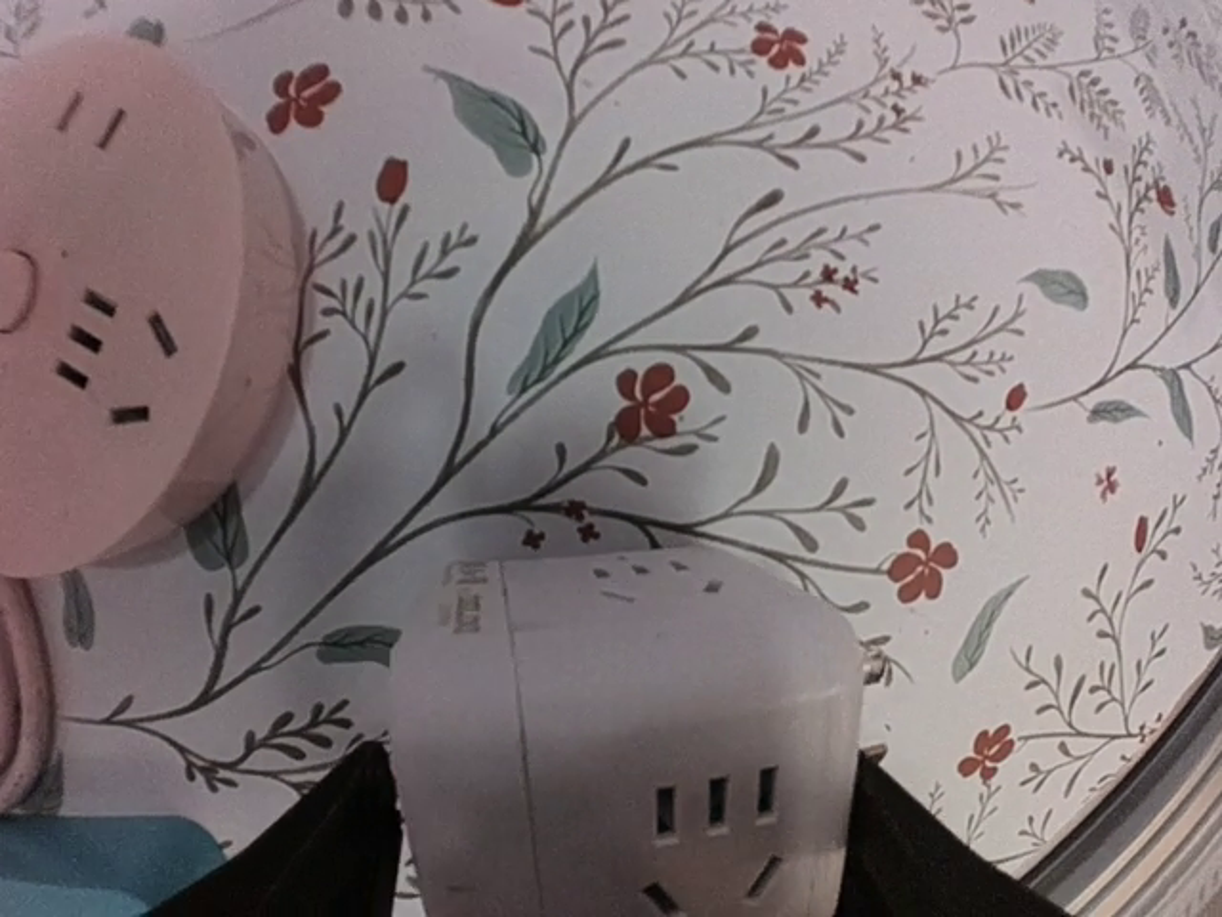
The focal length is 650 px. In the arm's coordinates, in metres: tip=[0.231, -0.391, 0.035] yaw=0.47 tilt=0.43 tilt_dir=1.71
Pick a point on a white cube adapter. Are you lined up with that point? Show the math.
White cube adapter: at (625, 726)
Spot straight below the gripper: (607, 785)
Gap right in the picture ≈ -0.002 m
Gap up in the picture ≈ 0.022 m
Picture right, in the arm's axes = (cos(yaw), sin(yaw)) = (cos(0.47), sin(0.47)) = (0.892, 0.453)
Picture up, in the arm's axes = (-sin(yaw), cos(yaw)) = (-0.453, 0.892)
Move = gap right × picture right + gap up × picture up = -0.002 × (0.892, 0.453) + 0.022 × (-0.453, 0.892) = (-0.012, 0.019) m
Target = tip + move = (0.231, -0.391) + (-0.012, 0.019) = (0.219, -0.372) m
Distance to move = √((-0.012)² + 0.019²) = 0.022 m
Lined up (within 0.02 m)? 0.022 ≥ 0.02, so no
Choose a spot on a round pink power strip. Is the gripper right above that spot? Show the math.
Round pink power strip: at (149, 253)
Spot straight below the gripper: (607, 785)
Gap right in the picture ≈ -0.073 m
Gap up in the picture ≈ 0.083 m
Picture right, in the arm's axes = (cos(yaw), sin(yaw)) = (cos(0.47), sin(0.47)) = (0.892, 0.453)
Picture up, in the arm's axes = (-sin(yaw), cos(yaw)) = (-0.453, 0.892)
Move = gap right × picture right + gap up × picture up = -0.073 × (0.892, 0.453) + 0.083 × (-0.453, 0.892) = (-0.103, 0.041) m
Target = tip + move = (0.231, -0.391) + (-0.103, 0.041) = (0.128, -0.350) m
Distance to move = √((-0.103)² + 0.041²) = 0.111 m
Lined up (within 0.02 m)? 0.111 ≥ 0.02, so no
